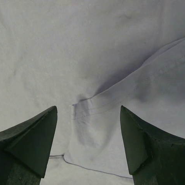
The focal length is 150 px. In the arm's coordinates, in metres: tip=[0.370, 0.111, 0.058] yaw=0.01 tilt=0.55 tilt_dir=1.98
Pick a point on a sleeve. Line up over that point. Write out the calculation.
Sleeve: pixel (140, 88)
Going straight down, the gripper lands at: (97, 93)
Offset right in the picture ≈ 0.049 m
Offset up in the picture ≈ 0.013 m
Picture right, in the arm's axes = (cos(yaw), sin(yaw)) = (cos(0.01), sin(0.01)) = (1.000, 0.010)
Picture up, in the arm's axes = (-sin(yaw), cos(yaw)) = (-0.010, 1.000)
Move = offset right × picture right + offset up × picture up = 0.049 × (1.000, 0.010) + 0.013 × (-0.010, 1.000) = (0.049, 0.013) m
Target = tip + move = (0.370, 0.111) + (0.049, 0.013) = (0.419, 0.124) m
Length of the move = √(0.049² + 0.013²) = 0.051 m
Lined up before moving (within 0.02 m)? 0.051 ≥ 0.02, so no
